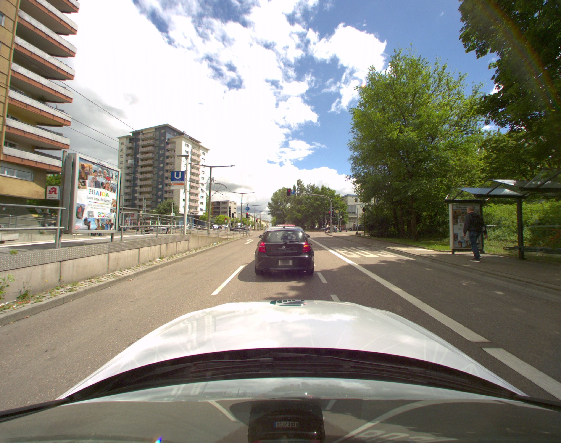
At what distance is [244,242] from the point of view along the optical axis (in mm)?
16924

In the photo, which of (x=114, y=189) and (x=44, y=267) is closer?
(x=44, y=267)

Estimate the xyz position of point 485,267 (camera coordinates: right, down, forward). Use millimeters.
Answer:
(5946, 1369, 6208)

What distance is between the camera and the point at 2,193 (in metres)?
19.8

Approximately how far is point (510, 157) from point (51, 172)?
50.3 metres

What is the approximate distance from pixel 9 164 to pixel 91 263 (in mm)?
27336

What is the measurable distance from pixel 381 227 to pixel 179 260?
17726 mm

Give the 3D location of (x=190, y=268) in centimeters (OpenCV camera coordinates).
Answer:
(-314, 161, 701)

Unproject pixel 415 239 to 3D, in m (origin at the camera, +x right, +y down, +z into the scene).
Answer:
(9.87, 1.39, 15.74)

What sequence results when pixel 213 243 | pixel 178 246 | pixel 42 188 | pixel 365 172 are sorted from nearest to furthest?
pixel 178 246 → pixel 213 243 → pixel 365 172 → pixel 42 188

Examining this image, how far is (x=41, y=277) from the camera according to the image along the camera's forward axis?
422cm

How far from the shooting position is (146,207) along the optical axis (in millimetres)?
10473

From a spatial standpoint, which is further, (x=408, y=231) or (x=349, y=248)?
(x=408, y=231)

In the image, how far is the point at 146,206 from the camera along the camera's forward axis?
1050 centimetres

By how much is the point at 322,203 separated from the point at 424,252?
166 ft

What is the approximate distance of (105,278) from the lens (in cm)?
532

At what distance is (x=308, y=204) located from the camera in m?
59.5

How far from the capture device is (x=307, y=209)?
62.6 metres

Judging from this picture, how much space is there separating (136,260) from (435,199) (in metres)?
18.7

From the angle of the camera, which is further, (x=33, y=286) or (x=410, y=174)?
(x=410, y=174)

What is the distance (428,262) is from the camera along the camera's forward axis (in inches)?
312

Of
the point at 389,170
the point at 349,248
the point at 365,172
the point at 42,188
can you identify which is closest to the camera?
the point at 349,248

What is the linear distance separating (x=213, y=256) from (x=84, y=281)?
4767 mm
